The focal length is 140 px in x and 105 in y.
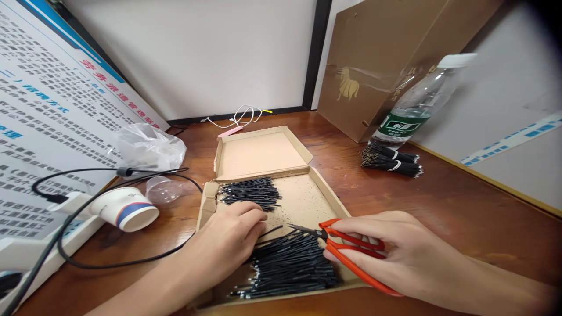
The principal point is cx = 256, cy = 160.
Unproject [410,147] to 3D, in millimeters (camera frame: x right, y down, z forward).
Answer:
(427, -47, 393)

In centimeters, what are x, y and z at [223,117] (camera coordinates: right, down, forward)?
(-14.7, -25.3, 63.2)

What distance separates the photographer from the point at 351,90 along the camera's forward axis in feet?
1.244

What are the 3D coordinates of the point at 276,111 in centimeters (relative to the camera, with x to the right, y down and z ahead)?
(8.7, -28.2, 61.6)

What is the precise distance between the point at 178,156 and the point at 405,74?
1.706 ft

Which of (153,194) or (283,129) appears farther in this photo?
(283,129)

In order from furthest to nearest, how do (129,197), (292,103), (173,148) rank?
1. (292,103)
2. (173,148)
3. (129,197)

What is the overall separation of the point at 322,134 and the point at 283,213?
34.6 cm

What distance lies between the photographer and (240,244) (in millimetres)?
157

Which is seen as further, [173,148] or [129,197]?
[173,148]

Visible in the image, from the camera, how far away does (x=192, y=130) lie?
0.585 metres

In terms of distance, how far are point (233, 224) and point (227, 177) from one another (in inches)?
6.36

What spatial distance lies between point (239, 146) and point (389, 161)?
346 mm

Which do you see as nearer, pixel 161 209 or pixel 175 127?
pixel 161 209

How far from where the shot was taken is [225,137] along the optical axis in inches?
18.42

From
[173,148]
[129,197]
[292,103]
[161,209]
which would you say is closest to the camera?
[129,197]

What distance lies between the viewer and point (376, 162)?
28.0 centimetres

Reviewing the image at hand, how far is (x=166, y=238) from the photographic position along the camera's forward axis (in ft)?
0.773

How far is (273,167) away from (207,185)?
14.5 centimetres

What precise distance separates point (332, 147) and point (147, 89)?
706 mm

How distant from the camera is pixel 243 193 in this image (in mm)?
271

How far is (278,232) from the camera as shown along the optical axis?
0.220 meters

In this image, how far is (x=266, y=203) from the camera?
0.842 feet
